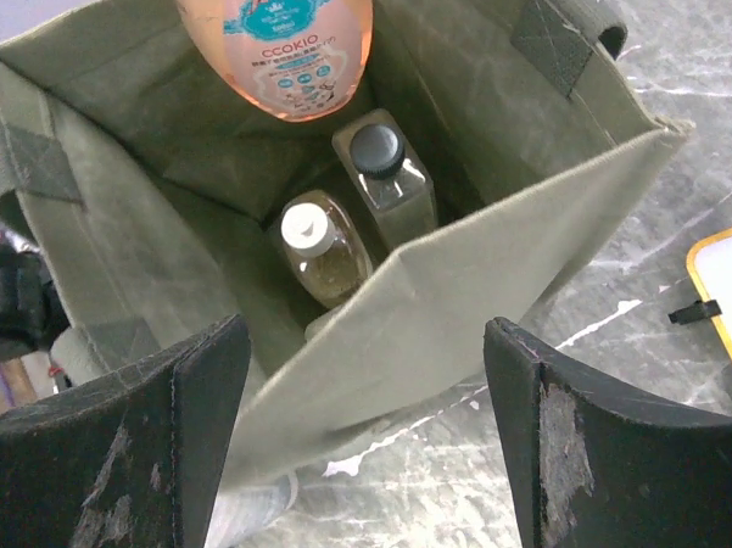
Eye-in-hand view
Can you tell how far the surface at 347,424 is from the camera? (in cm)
25.0 cm.

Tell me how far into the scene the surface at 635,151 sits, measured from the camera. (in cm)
15.9 cm.

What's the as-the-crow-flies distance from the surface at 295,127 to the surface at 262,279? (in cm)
13.6 cm.

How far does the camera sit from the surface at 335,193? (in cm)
48.7 cm.

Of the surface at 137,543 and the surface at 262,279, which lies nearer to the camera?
The surface at 137,543.

